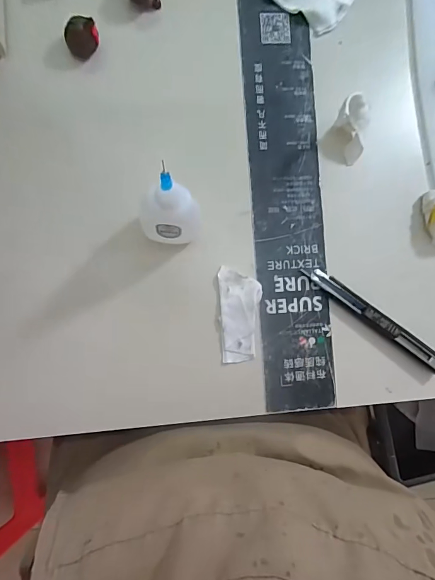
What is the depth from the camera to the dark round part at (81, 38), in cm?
28.8
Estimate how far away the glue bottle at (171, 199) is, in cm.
25.7
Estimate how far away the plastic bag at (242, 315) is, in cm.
30.4
